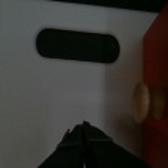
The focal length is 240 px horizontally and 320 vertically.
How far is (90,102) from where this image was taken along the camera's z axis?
0.800ft

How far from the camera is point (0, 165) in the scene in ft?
0.727

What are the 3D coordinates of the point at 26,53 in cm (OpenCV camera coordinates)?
(-6.0, -2.4, 24.4)

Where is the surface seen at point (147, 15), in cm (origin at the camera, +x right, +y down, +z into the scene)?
(6.9, -5.6, 26.7)

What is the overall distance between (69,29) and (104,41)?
1.50 inches

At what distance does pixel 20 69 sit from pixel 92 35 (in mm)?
81

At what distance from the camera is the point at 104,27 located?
25.9 centimetres

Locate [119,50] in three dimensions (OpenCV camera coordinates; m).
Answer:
(0.037, -0.027, 0.257)

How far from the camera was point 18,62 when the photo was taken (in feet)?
0.792

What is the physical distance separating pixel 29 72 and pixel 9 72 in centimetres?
2.0

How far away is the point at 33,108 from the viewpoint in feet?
0.773

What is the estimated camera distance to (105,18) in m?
0.260

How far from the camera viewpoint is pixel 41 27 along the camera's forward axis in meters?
0.250

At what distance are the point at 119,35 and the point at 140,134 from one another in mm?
82

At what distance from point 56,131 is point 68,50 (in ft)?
0.214

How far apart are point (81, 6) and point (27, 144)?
0.124m

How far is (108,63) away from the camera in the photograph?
25.3 centimetres

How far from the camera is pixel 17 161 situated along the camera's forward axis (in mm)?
225
